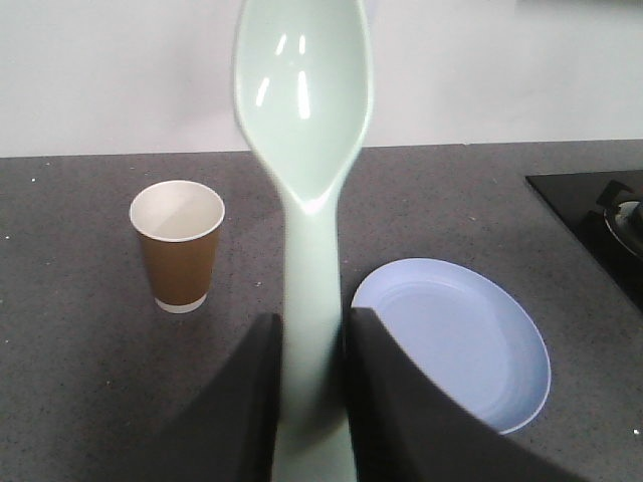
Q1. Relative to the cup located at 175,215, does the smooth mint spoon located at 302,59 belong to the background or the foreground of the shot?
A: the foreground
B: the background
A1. A

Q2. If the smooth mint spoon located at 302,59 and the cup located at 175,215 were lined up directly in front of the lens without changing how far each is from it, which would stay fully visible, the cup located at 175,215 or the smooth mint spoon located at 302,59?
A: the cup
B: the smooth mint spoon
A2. B

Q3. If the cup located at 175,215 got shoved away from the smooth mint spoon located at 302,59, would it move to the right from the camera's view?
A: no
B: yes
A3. A

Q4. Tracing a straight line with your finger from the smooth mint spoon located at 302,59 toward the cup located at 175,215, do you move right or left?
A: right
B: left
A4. B

